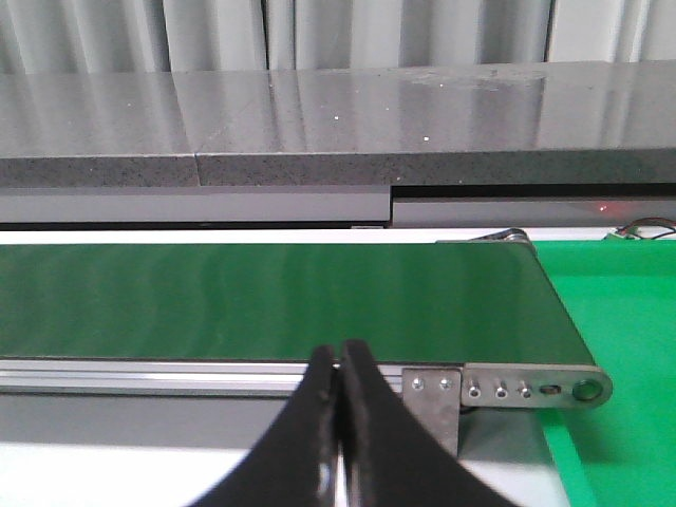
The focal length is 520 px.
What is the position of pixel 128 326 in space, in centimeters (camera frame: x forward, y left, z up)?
(34.0, 13.4, -5.6)

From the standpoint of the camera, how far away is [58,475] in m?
0.323

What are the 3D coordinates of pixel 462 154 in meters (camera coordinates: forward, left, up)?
(0.564, -0.138, 0.094)

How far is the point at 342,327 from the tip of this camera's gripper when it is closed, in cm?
21.6

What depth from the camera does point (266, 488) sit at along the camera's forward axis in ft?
0.211

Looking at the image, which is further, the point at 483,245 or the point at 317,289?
the point at 483,245

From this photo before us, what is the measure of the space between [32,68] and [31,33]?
7.3 centimetres

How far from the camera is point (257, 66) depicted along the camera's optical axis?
3.617 feet

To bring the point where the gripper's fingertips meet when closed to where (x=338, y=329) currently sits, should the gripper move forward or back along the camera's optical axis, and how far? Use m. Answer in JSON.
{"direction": "forward", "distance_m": 0.213}

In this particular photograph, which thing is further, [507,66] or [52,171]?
[507,66]

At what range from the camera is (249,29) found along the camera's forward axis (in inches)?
42.05

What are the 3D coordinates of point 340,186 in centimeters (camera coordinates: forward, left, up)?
(60.4, -0.7, 6.4)

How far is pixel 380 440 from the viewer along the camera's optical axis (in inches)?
2.96

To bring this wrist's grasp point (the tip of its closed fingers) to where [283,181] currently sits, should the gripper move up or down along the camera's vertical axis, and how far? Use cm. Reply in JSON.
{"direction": "up", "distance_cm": 10.1}

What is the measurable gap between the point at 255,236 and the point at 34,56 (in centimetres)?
84.4

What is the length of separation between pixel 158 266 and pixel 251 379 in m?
0.148

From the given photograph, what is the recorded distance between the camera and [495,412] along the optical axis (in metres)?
0.357

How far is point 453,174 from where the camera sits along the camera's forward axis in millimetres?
575

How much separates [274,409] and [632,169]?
1.482ft

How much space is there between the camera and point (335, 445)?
7.8 centimetres

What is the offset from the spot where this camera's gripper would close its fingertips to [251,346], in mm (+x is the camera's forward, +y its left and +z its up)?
(200, 53, -32)

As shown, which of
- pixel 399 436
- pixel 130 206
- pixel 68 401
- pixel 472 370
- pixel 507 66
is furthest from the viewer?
pixel 507 66

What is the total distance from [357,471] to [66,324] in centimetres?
32.6

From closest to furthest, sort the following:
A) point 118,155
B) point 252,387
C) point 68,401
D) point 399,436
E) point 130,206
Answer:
1. point 399,436
2. point 252,387
3. point 68,401
4. point 118,155
5. point 130,206

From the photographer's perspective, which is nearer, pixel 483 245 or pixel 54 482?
pixel 54 482

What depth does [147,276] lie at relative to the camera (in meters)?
0.399

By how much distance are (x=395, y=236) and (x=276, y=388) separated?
323 millimetres
